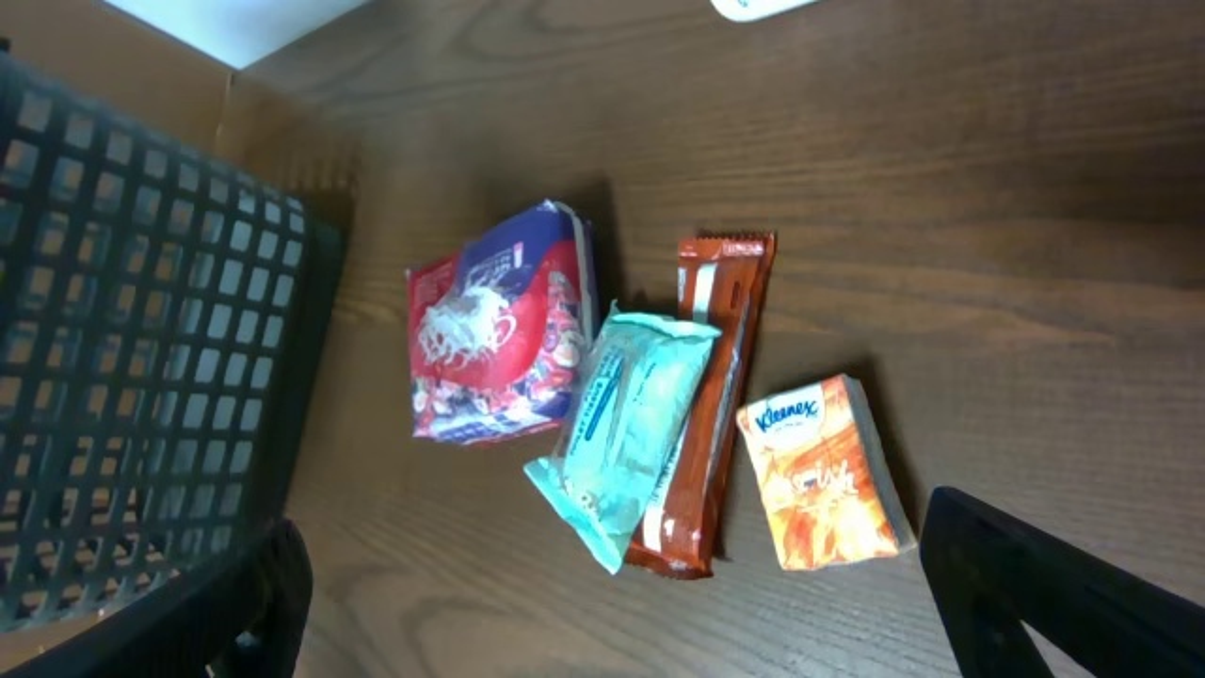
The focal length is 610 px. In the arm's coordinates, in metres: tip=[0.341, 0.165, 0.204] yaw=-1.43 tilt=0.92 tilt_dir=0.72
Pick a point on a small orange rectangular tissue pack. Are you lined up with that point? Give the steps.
Small orange rectangular tissue pack: pixel (835, 511)
Spot straight below the gripper: (876, 539)
Error right in the image ≈ -0.015 m
Error up in the image ≈ 0.011 m
Image right, in the arm's axes = (cos(yaw), sin(yaw)) = (cos(-1.43), sin(-1.43)) = (0.140, -0.990)
Image up, in the arm's axes = (-sin(yaw), cos(yaw)) = (0.990, 0.140)
Move = error right · image right + error up · image up = -0.015 · (0.140, -0.990) + 0.011 · (0.990, 0.140) = (0.009, 0.016) m
Goal = tip + move = (0.341, 0.165) + (0.009, 0.016) = (0.350, 0.181) m
Distance to move = √(0.009² + 0.016²) = 0.018 m
Lined up (within 0.02 m)? 0.018 < 0.02, so yes
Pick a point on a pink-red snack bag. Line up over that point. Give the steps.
Pink-red snack bag: pixel (503, 307)
Spot straight below the gripper: (876, 539)
Error right in the image ≈ -0.172 m
Error up in the image ≈ 0.120 m
Image right, in the arm's axes = (cos(yaw), sin(yaw)) = (cos(-1.43), sin(-1.43)) = (0.140, -0.990)
Image up, in the arm's axes = (-sin(yaw), cos(yaw)) = (0.990, 0.140)
Move = error right · image right + error up · image up = -0.172 · (0.140, -0.990) + 0.120 · (0.990, 0.140) = (0.095, 0.187) m
Goal = tip + move = (0.341, 0.165) + (0.095, 0.187) = (0.436, 0.352) m
Distance to move = √(0.095² + 0.187²) = 0.210 m
Lined up already (within 0.02 m)? 0.210 ≥ 0.02, so no
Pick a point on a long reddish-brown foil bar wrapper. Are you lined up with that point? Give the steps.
Long reddish-brown foil bar wrapper: pixel (722, 262)
Spot straight below the gripper: (876, 539)
Error right in the image ≈ -0.061 m
Error up in the image ≈ 0.136 m
Image right, in the arm's axes = (cos(yaw), sin(yaw)) = (cos(-1.43), sin(-1.43)) = (0.140, -0.990)
Image up, in the arm's axes = (-sin(yaw), cos(yaw)) = (0.990, 0.140)
Move = error right · image right + error up · image up = -0.061 · (0.140, -0.990) + 0.136 · (0.990, 0.140) = (0.126, 0.079) m
Goal = tip + move = (0.341, 0.165) + (0.126, 0.079) = (0.467, 0.244) m
Distance to move = √(0.126² + 0.079²) = 0.149 m
Lined up (within 0.02 m)? 0.149 ≥ 0.02, so no
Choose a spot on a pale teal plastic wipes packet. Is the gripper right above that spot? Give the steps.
Pale teal plastic wipes packet: pixel (646, 360)
Spot straight below the gripper: (876, 539)
Error right in the image ≈ -0.091 m
Error up in the image ≈ 0.082 m
Image right, in the arm's axes = (cos(yaw), sin(yaw)) = (cos(-1.43), sin(-1.43)) = (0.140, -0.990)
Image up, in the arm's axes = (-sin(yaw), cos(yaw)) = (0.990, 0.140)
Move = error right · image right + error up · image up = -0.091 · (0.140, -0.990) + 0.082 · (0.990, 0.140) = (0.068, 0.102) m
Goal = tip + move = (0.341, 0.165) + (0.068, 0.102) = (0.409, 0.267) m
Distance to move = √(0.068² + 0.102²) = 0.123 m
Lined up (within 0.02 m)? 0.123 ≥ 0.02, so no
